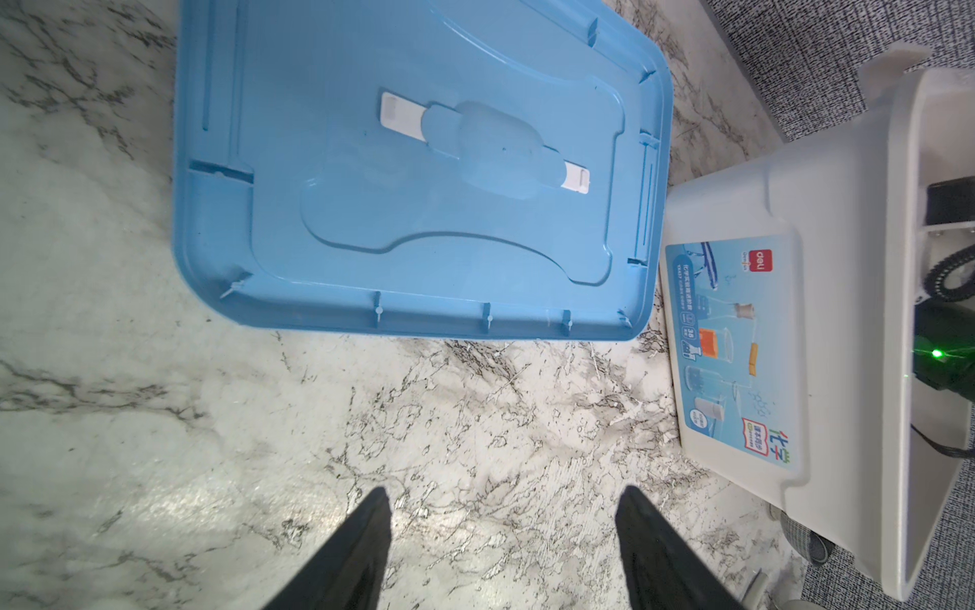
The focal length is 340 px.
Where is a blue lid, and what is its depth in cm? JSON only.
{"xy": [421, 170], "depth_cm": 21.4}
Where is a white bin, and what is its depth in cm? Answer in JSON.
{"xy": [797, 232], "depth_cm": 23.1}
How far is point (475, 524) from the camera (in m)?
0.259
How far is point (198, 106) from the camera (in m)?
0.158
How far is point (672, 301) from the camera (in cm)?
33.4
